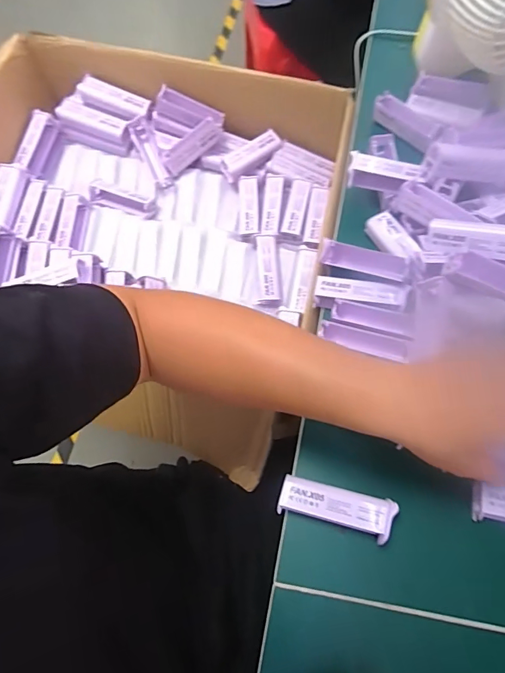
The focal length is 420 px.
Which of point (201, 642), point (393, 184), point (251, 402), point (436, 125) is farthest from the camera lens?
point (436, 125)

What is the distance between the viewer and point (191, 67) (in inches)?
26.24

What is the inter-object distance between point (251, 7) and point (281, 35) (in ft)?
0.332

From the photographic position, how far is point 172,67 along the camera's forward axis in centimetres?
67.4

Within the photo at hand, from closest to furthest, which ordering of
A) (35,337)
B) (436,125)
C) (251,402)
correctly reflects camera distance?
(35,337) < (251,402) < (436,125)

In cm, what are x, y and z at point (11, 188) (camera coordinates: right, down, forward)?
(-34.8, -21.2, 67.4)

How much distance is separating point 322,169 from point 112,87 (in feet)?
1.140

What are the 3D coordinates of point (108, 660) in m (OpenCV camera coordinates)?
(-0.146, 0.332, 0.419)

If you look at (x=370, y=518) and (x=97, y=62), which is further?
(x=97, y=62)

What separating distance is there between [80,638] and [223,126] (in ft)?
2.352

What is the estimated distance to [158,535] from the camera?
533 mm

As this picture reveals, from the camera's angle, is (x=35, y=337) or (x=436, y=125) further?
(x=436, y=125)

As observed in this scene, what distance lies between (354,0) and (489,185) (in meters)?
0.773

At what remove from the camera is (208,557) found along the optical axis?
50.8 cm

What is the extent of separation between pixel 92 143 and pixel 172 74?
0.175 meters

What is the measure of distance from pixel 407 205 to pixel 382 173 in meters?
0.051

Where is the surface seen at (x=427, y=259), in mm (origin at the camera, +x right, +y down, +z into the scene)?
(183, -79, 433)

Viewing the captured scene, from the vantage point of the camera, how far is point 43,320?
27.8 centimetres

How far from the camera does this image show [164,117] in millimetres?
706

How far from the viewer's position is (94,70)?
715mm

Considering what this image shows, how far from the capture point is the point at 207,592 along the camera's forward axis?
474mm

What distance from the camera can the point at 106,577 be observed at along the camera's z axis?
0.497 meters

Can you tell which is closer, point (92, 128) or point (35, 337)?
point (35, 337)
